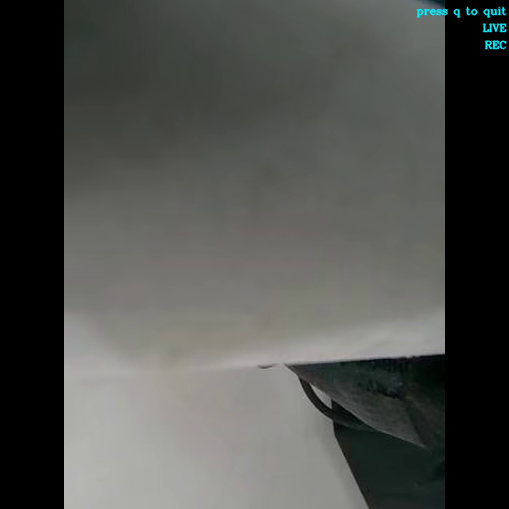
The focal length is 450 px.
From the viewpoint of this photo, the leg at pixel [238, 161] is 0.07 m away.
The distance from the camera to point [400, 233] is 0.06 m.
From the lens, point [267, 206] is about 0.07 m away.
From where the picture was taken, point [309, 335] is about 0.09 m away.
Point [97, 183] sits 0.07 m from the camera.
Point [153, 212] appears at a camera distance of 0.07 m.
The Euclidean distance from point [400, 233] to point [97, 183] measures 0.05 m.
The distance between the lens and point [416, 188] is 0.06 m.
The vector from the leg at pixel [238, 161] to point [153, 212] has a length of 0.02 m.
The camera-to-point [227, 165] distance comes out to 0.07 m.
